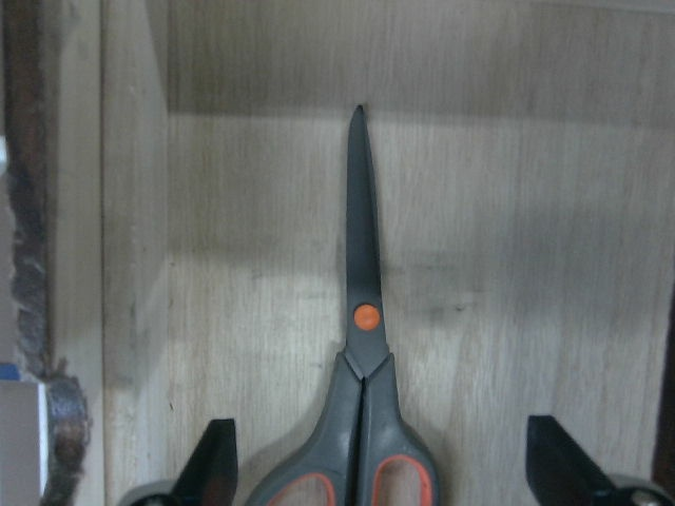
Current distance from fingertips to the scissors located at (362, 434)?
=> About 3.6 cm straight-line.
